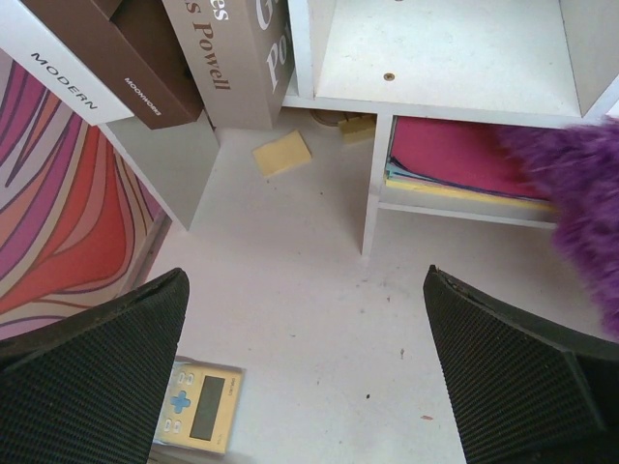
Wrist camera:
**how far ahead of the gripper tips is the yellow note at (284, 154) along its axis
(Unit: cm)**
36.1 cm

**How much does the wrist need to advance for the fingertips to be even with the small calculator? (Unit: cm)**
2.7 cm

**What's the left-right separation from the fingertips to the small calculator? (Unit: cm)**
left 11.3 cm

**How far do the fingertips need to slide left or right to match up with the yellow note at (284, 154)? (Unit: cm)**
left 3.4 cm

